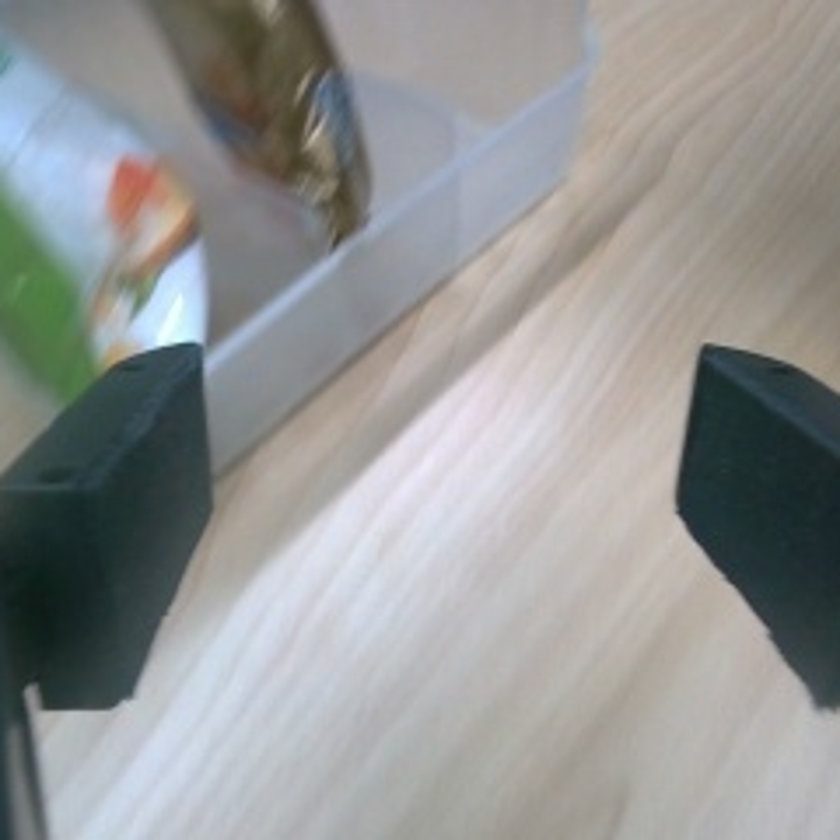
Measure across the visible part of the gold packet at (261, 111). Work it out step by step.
Actual span ≈ 4.1 cm
Opposite edges: (218, 133), (340, 71)
Span in the image = √((340 - 218)² + (133 - 71)²) = 137 px
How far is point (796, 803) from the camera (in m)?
0.163
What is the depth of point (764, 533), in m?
0.089
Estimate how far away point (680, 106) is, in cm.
33.2
